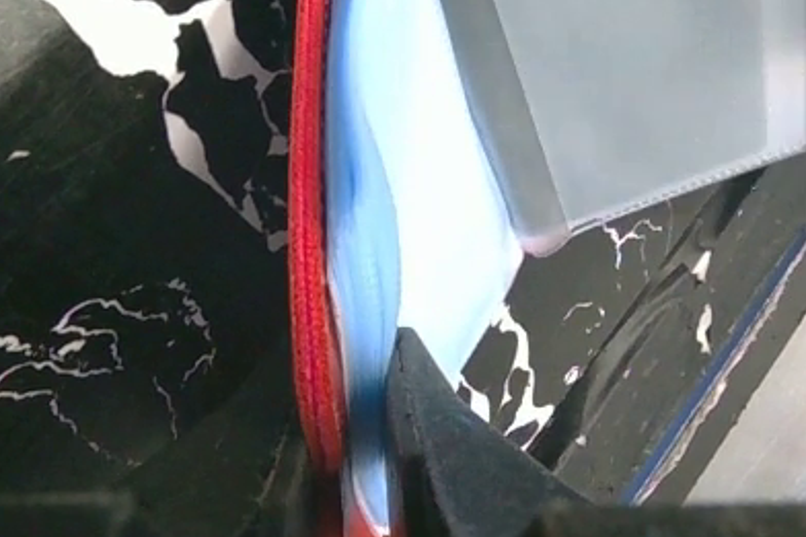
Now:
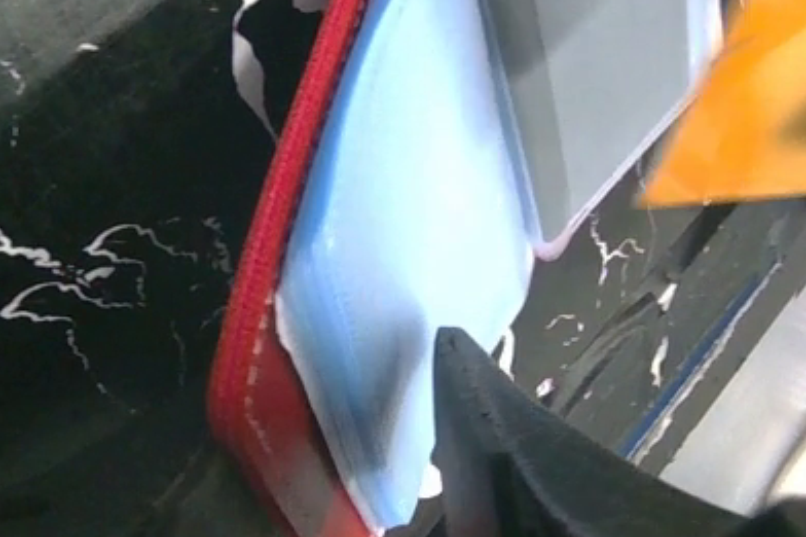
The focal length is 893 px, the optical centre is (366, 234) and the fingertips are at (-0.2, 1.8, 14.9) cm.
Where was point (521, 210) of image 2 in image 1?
[506, 210]
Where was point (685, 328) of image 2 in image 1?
[730, 291]
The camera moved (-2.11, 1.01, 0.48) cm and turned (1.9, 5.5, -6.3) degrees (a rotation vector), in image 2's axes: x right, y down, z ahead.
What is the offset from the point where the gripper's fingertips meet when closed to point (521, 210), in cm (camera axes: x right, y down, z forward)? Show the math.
Same point in image 1: (506, 210)
Lens distortion: small
Corrected for the turn = (506, 210) rotated by (-1.9, -5.5, 6.3) degrees = (420, 250)
Shift in x = 420 - 521 = -101 px
Pixels from centre = 420 - 366 = 54 px
Depth = (focal length * move right - pixels from centre * move ahead) / shift = (893 * (-2.11) - 54 * 0.48) / (-101) = (-1884.23 - 25.92) / (-101) = -1910.15 / (-101) = 18.9 cm
Right of the camera = (x - centre x) * depth / focal length = (521 - 366) * 18.9 / 893 = 3.3 cm
Down from the camera = (y - centre y) * depth / focal length = (210 - 234) * 18.9 / 893 = -0.5 cm
From the fingertips = (right, down, depth) - fingertips = (3.3, -0.5, 18.9) - (-0.2, 1.8, 14.9) = (3.5, -2.3, 4.0) cm
Would closing now pinch that exact spot? no
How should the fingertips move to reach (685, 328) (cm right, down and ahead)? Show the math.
Same point in image 1: (730, 291)
Lens distortion: small
Corrected for the turn = (730, 291) rotated by (-1.9, -5.5, 6.3) degrees = (625, 352)
Shift in x = 625 - 685 = -60 px
Pixels from centre = 625 - 366 = 259 px
Depth = (focal length * move right - pixels from centre * move ahead) / shift = (893 * (-2.11) - 259 * 0.48) / (-60) = (-1884.23 - 124.32) / (-60) = -2008.55 / (-60) = 33.5 cm
Right of the camera = (x - centre x) * depth / focal length = (685 - 366) * 33.5 / 893 = 12.0 cm
Down from the camera = (y - centre y) * depth / focal length = (328 - 234) * 33.5 / 893 = 3.5 cm
From the fingertips = (right, down, depth) - fingertips = (12.0, 3.5, 33.5) - (-0.2, 1.8, 14.9) = (12.2, 1.7, 18.6) cm
Would closing now pinch that exact spot? no
